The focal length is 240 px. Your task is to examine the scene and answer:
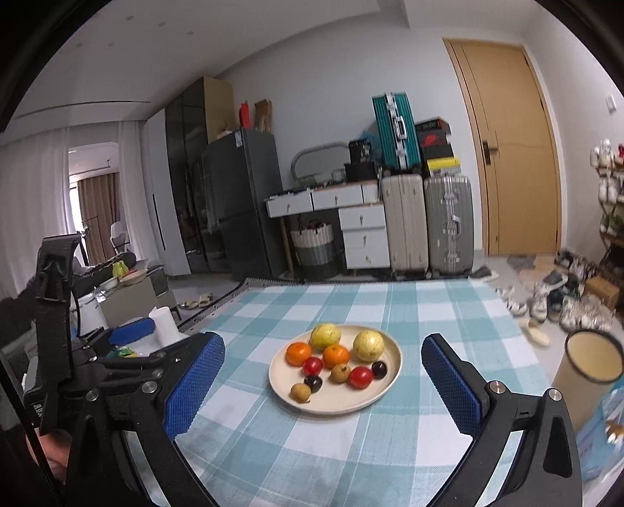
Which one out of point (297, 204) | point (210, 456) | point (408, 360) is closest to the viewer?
point (210, 456)

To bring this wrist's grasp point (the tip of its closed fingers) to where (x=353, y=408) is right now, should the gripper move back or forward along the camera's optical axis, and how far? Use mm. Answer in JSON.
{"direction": "forward", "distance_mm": 126}

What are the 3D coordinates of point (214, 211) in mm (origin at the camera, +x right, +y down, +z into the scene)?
(-1212, -643, 2416)

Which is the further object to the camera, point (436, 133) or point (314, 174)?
point (314, 174)

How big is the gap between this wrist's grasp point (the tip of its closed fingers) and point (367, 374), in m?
0.211

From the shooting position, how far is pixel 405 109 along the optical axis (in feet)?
5.296

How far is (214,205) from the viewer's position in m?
2.364

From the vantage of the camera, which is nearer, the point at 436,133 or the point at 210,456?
the point at 210,456

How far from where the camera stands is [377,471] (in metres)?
0.179

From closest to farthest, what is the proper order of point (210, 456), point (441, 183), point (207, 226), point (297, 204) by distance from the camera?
1. point (210, 456)
2. point (441, 183)
3. point (297, 204)
4. point (207, 226)

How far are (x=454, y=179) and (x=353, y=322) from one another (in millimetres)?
1574

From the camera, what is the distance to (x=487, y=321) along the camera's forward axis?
1.235 ft

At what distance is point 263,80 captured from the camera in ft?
7.044

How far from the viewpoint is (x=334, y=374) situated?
31.8cm

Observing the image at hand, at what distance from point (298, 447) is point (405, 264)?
72.17 inches

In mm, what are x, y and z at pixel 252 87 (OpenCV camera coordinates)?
(-867, -2236, 2206)

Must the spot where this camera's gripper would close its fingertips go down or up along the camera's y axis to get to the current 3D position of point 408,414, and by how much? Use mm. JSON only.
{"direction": "down", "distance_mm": 145}

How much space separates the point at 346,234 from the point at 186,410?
197.6cm

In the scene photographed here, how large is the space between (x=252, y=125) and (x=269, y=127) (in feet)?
0.727

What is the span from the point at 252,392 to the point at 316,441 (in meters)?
0.140

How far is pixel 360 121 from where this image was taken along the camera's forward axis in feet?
6.635

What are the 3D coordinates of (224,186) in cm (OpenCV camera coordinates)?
(-99.3, -84.3, 216.9)

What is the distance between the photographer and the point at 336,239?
2.180 meters

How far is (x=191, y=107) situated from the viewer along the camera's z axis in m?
2.105

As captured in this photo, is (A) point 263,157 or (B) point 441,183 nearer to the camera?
(B) point 441,183

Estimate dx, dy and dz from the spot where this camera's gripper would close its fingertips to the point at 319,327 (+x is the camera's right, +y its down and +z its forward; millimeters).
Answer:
(-7, 60, 268)

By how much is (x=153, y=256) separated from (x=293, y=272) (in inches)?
90.47
